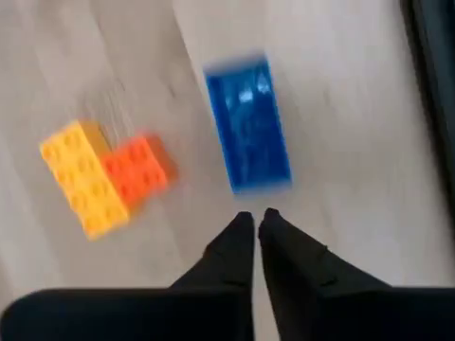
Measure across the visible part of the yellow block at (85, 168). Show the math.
Actual size ≈ 6.2 cm
Edges: (63, 129), (116, 223)
Apparent size = √((116 − 63)² + (223 − 129)²) = 108 px
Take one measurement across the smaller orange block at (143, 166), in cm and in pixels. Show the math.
Actual size ≈ 3.5 cm
Edges: (115, 185), (167, 152)
Apparent size = √((167 − 115)² + (185 − 152)²) = 62 px
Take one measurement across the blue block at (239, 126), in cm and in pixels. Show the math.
Actual size ≈ 3.0 cm
Edges: (218, 131), (279, 119)
Apparent size = √((279 − 218)² + (131 − 119)²) = 62 px
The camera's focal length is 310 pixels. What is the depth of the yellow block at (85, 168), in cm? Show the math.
Distance from the camera = focal length × actual size ÷ apparent size = 310 × 6.2 ÷ 108 = 17.8 cm
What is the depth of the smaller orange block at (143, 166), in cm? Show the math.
Distance from the camera = focal length × actual size ÷ apparent size = 310 × 3.5 ÷ 62 = 17.5 cm
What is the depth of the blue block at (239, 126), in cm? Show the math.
Distance from the camera = focal length × actual size ÷ apparent size = 310 × 3.0 ÷ 62 = 15.0 cm
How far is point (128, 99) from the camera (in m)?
0.183
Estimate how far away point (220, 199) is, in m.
0.185
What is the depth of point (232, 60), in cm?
16.7
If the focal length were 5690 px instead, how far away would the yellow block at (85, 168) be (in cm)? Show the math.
Distance from the camera = focal length × actual size ÷ apparent size = 5690 × 6.2 ÷ 108 = 326.6 cm
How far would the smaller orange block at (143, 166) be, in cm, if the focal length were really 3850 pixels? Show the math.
Distance from the camera = focal length × actual size ÷ apparent size = 3850 × 3.5 ÷ 62 = 217.3 cm
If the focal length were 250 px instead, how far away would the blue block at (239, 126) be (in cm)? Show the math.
Distance from the camera = focal length × actual size ÷ apparent size = 250 × 3.0 ÷ 62 = 12.1 cm
